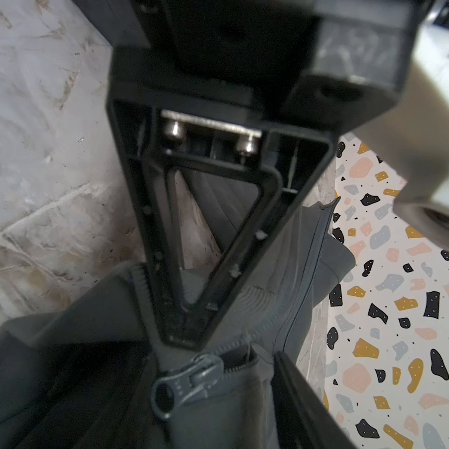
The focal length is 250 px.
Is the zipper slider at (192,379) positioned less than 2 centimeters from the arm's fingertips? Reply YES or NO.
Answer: YES
